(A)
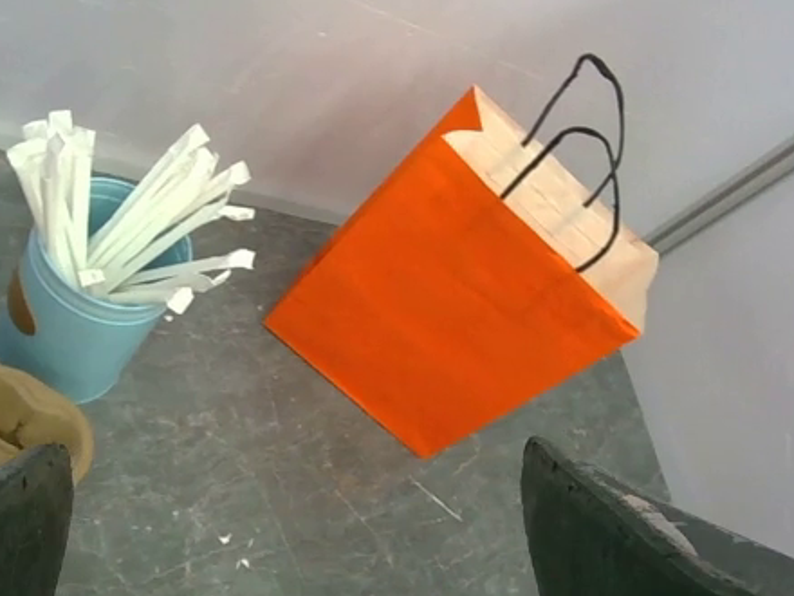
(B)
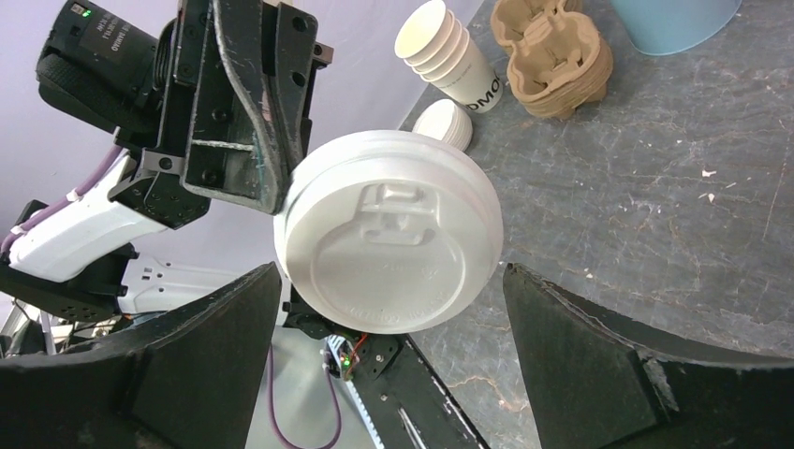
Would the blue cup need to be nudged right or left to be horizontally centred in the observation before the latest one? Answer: Right
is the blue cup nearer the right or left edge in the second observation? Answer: Right
